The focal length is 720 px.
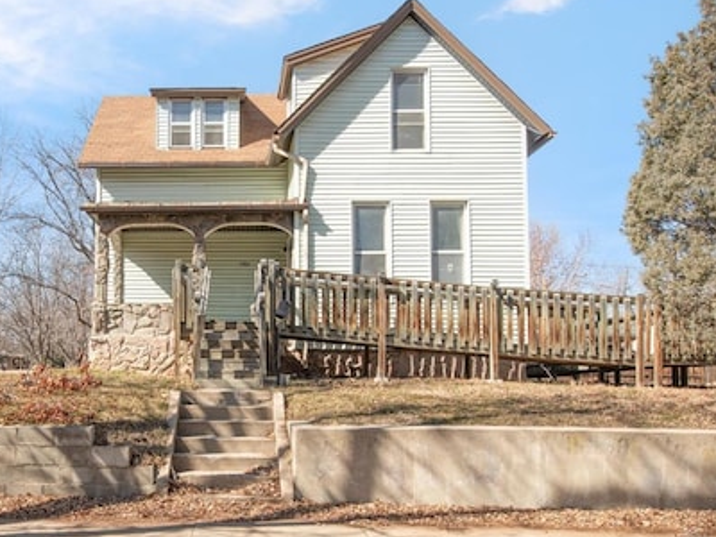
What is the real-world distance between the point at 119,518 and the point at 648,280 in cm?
1260

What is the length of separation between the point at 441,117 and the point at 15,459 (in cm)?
1195

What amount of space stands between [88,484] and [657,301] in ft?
31.7

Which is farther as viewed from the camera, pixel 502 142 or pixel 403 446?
pixel 502 142

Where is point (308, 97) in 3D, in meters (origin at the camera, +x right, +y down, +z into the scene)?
(-1.11, -3.77, 16.06)

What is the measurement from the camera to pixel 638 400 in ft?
33.0

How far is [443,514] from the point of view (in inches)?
269

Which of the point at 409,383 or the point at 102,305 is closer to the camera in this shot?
the point at 409,383

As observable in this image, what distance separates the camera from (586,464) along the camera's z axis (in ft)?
23.9

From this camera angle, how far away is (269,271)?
447 inches

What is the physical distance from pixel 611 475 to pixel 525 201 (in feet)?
31.4

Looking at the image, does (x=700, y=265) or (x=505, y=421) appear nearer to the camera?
(x=505, y=421)

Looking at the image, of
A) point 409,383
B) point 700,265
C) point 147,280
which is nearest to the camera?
point 409,383

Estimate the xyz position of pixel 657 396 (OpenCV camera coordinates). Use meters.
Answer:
(4.10, 1.78, 10.44)

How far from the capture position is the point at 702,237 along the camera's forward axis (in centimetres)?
1494

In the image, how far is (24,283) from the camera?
117 feet

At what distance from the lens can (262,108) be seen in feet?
65.7

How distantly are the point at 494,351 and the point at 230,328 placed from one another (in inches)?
193

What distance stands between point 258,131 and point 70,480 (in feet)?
43.2

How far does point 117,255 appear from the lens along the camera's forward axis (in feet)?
55.1

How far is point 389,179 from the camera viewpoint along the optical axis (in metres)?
15.9

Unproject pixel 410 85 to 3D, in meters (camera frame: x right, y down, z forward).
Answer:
(1.13, -4.07, 16.48)

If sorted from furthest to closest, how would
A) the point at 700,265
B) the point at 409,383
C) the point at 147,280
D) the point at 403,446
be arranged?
the point at 147,280 > the point at 700,265 > the point at 409,383 > the point at 403,446
